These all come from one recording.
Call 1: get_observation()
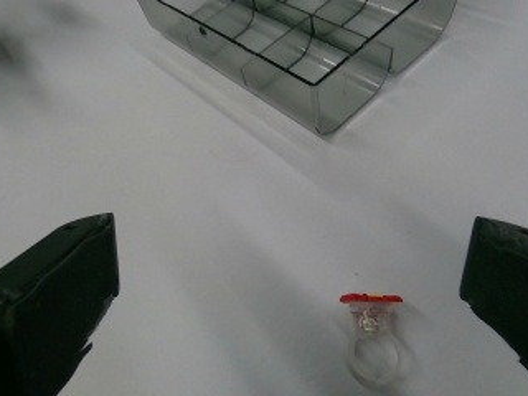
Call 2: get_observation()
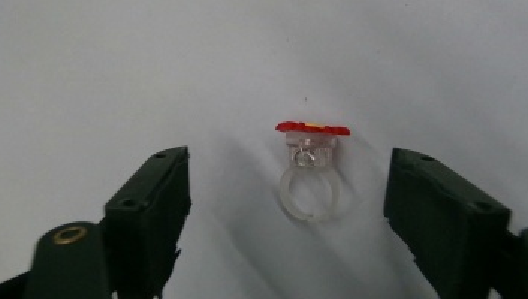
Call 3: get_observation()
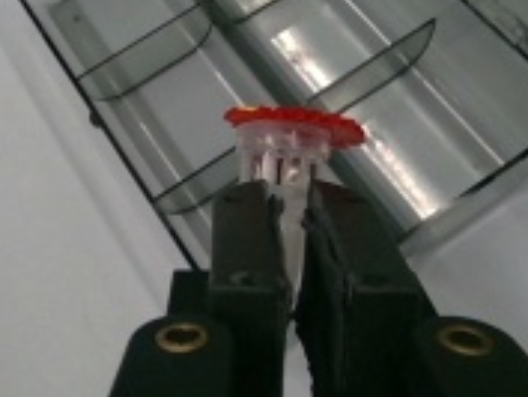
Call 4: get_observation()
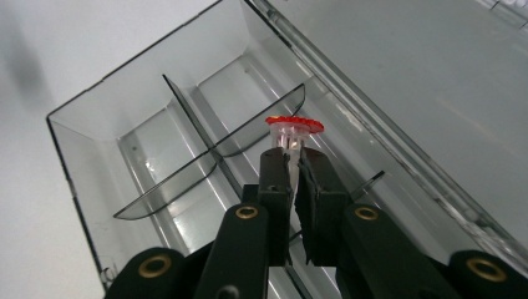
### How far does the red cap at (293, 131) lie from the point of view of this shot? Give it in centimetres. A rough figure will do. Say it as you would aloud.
nine centimetres

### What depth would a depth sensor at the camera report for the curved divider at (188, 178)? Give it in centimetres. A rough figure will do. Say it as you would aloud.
fifteen centimetres

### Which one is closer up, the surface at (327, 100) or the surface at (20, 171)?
the surface at (327, 100)

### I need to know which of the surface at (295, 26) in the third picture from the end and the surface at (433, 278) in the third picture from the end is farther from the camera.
the surface at (295, 26) in the third picture from the end

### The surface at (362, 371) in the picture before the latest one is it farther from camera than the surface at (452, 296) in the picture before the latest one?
no

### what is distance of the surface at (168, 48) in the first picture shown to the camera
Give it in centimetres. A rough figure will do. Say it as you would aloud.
twenty-eight centimetres

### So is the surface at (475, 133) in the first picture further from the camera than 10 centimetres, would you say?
yes

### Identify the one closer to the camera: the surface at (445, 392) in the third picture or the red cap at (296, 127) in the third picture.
the surface at (445, 392) in the third picture

